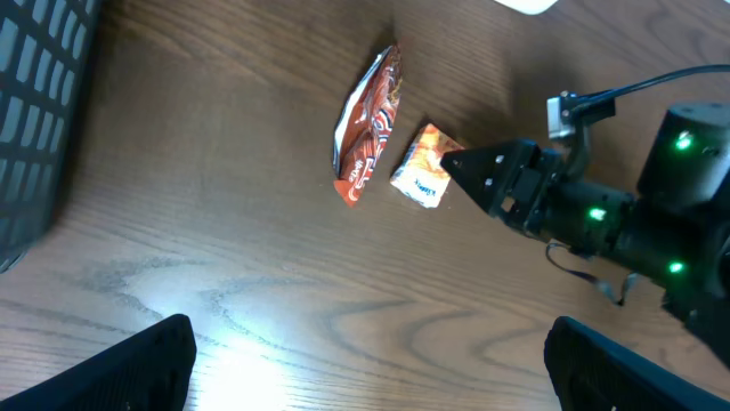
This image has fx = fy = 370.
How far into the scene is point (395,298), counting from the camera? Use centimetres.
41.3

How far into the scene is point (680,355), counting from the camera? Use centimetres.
54.9

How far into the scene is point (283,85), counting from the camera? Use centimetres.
37.1

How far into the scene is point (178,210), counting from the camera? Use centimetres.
34.6

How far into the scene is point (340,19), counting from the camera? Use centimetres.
38.6

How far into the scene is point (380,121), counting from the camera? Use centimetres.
37.9

